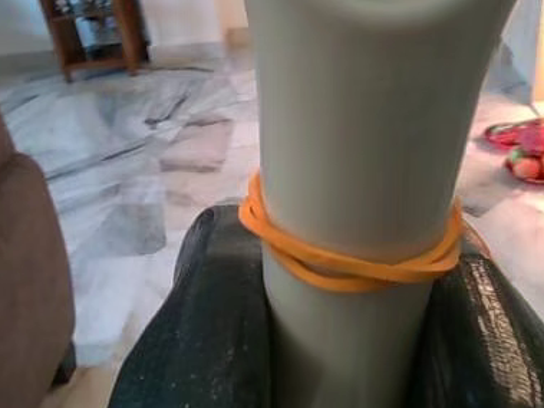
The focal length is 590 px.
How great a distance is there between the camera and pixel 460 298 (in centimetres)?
7.4

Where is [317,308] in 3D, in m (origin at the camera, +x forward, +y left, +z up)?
(0.065, -0.005, -0.012)

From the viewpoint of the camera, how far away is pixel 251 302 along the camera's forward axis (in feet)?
0.236

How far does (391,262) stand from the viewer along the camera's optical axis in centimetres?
6.1

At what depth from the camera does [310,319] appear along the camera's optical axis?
6.6cm

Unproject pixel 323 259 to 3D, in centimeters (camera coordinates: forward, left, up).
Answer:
(6.0, -0.5, -0.6)

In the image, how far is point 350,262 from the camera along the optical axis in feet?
0.195

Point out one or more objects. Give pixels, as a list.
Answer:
- broom (360, 196)

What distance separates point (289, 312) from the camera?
6.8 cm

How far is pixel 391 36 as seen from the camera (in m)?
0.072

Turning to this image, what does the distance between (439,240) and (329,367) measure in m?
0.020

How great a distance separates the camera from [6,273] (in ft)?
2.877

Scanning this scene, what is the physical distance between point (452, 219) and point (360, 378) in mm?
22
